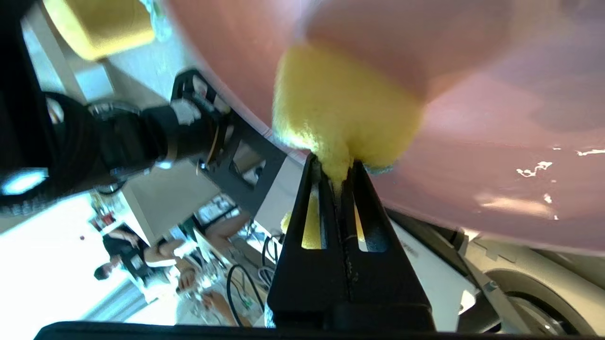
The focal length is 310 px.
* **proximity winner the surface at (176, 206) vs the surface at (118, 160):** the surface at (118, 160)
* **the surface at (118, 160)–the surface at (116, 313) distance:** 3.93 meters
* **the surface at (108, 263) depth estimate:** 3.03 meters
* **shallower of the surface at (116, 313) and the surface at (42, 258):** the surface at (42, 258)
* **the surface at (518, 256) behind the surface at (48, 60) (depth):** 0.27 meters
